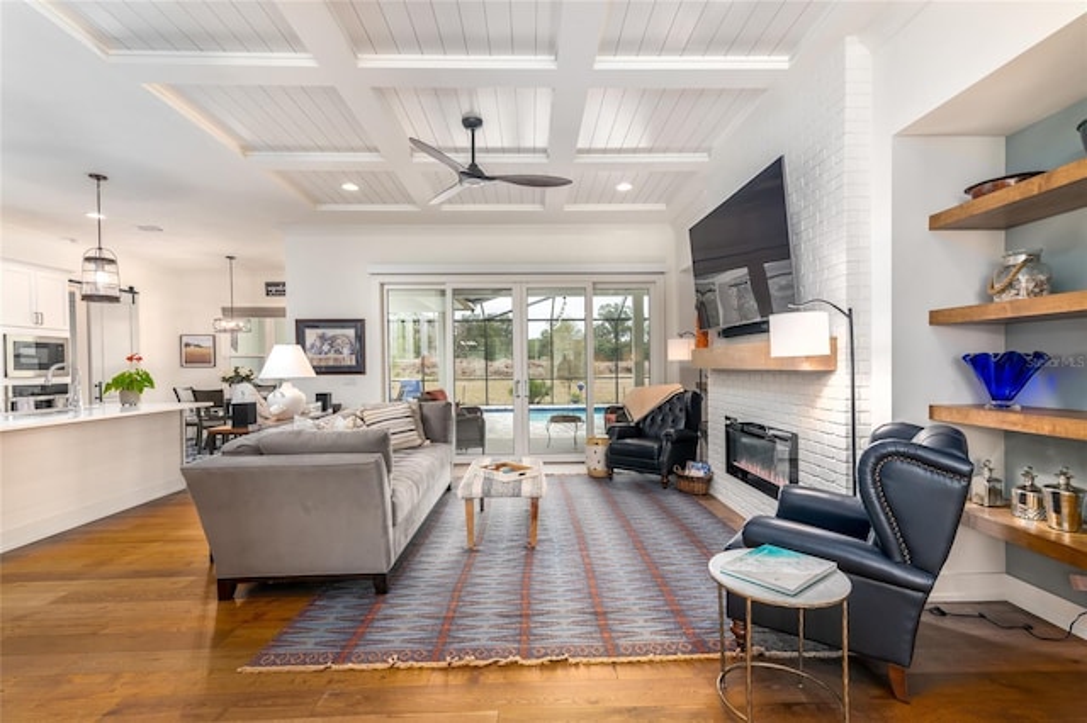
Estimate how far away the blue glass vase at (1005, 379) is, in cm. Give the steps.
Opposite edges: (963, 362), (1050, 357)
Physical size ≈ 40.1 cm
Apparent size = √((1050 − 963)² + (362 − 357)²) = 87 px
Focal length ≈ 490 px
Distance = focal length × physical size / apparent size = 490 × 40.1 / 87 = 225.9 cm
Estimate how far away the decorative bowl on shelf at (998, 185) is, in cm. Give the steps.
Opposite edges: (966, 197), (1043, 170)
Physical size ≈ 36.4 cm
Apparent size = √((1043 − 966)² + (197 − 170)²) = 82 px
Distance = focal length × physical size / apparent size = 490 × 36.4 / 82 = 217.5 cm
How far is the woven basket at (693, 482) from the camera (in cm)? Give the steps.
Opposite edges: (675, 481), (710, 485)
Physical size ≈ 33.3 cm
Apparent size = √((710 − 675)² + (485 − 481)²) = 35 px
Distance = focal length × physical size / apparent size = 490 × 33.3 / 35 = 466.2 cm
